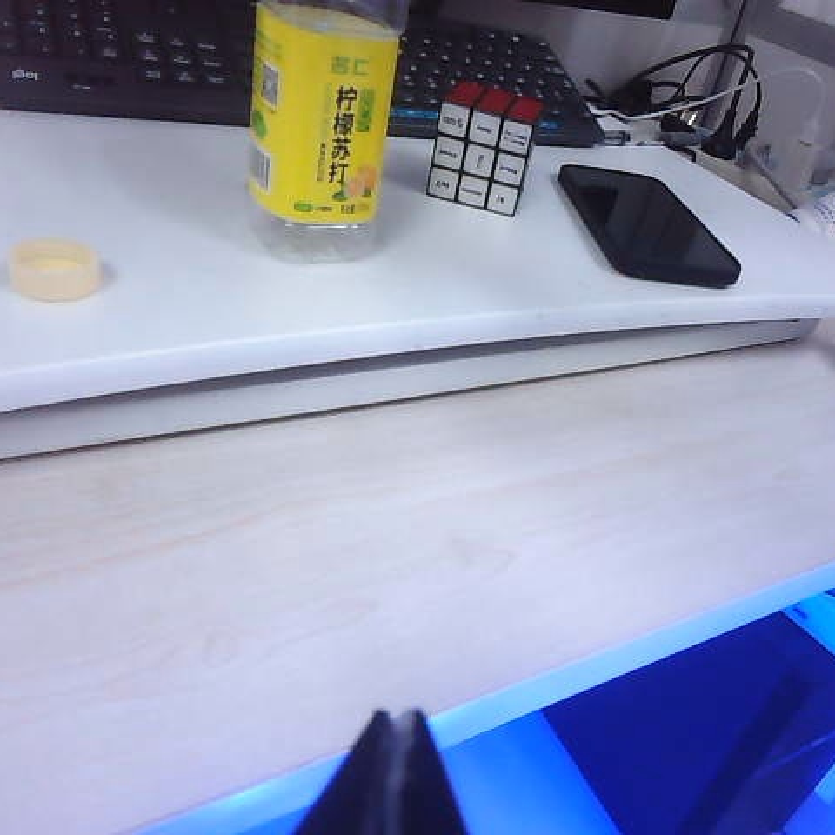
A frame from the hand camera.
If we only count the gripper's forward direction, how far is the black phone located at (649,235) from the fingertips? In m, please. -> 0.422 metres
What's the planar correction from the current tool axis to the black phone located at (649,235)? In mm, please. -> 110 millimetres right, 59 millimetres down
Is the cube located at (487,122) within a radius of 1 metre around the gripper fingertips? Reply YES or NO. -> YES
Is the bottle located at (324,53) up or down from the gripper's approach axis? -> up
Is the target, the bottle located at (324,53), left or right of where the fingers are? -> left
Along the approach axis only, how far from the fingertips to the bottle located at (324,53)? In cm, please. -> 30.1 centimetres
